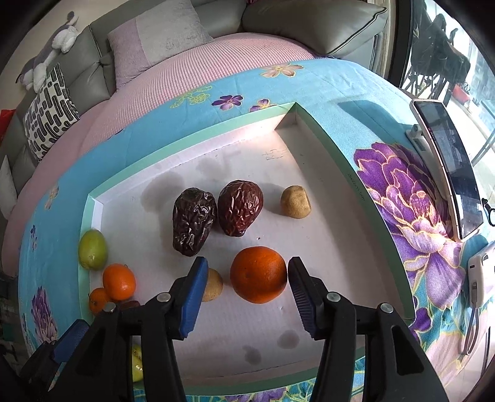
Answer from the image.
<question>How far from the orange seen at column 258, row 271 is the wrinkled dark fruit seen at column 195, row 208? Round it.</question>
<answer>It's about 3 inches.</answer>
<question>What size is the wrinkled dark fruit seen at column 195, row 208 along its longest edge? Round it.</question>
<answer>It measures roughly 2 inches.</answer>
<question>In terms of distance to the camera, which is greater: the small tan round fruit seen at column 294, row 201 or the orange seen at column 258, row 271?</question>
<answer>The small tan round fruit, by depth.</answer>
